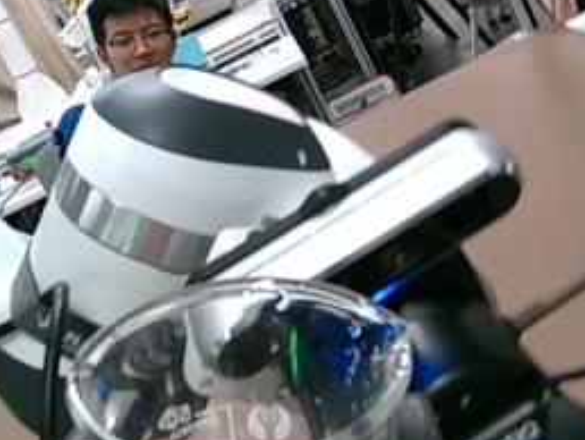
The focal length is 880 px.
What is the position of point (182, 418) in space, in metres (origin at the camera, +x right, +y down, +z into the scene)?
(-0.019, 0.035, 0.161)

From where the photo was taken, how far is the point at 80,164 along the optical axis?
0.392 meters

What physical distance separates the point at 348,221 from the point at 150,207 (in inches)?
4.30

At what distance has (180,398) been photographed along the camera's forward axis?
161 mm

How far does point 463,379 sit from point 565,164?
601 millimetres

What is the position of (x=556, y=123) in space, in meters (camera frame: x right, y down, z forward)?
(0.296, -0.108, 0.968)

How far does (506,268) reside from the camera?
28.97 inches

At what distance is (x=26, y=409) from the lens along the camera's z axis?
0.390 metres

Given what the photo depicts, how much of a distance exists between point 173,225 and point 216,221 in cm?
1.8

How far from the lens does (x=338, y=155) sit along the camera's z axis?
1.345 feet

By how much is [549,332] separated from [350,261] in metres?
0.374

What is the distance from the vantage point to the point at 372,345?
0.506 feet

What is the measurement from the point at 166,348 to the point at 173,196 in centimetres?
21.9

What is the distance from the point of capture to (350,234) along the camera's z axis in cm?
29.7

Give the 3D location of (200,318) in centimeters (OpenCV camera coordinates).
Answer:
(-1.6, 1.7, 16.3)

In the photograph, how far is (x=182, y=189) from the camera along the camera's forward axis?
0.376m

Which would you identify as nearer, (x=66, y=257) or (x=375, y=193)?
(x=375, y=193)

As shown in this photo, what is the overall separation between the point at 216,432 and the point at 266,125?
9.72 inches

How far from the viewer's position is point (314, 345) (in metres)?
0.162
